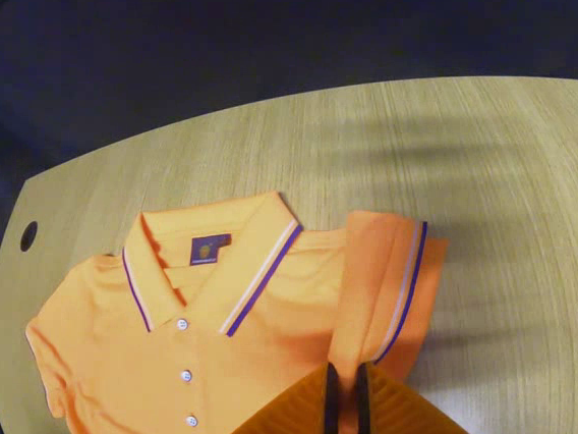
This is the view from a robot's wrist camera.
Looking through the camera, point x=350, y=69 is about 28.5cm away.
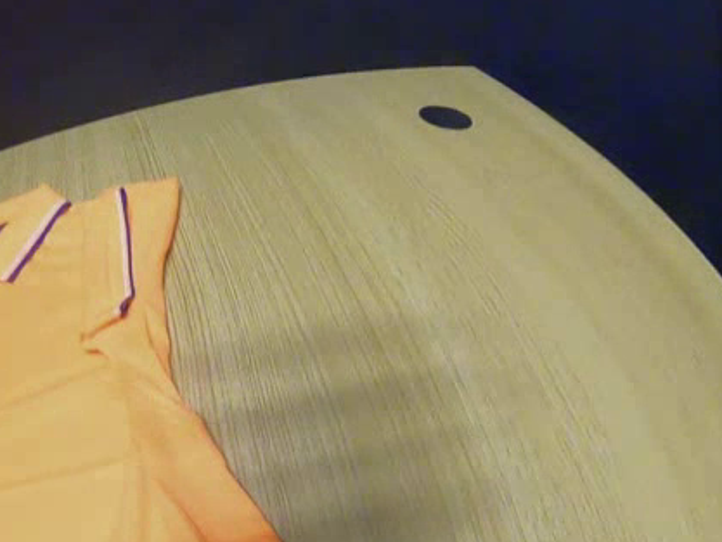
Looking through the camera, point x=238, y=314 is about 34.0cm away.
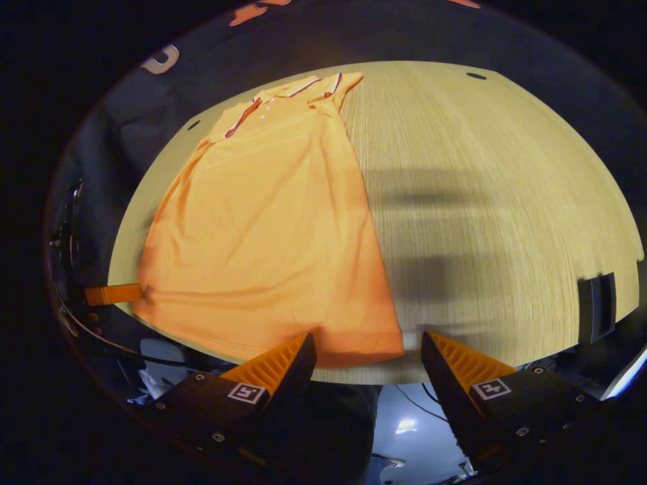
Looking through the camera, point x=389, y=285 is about 14.7cm away.
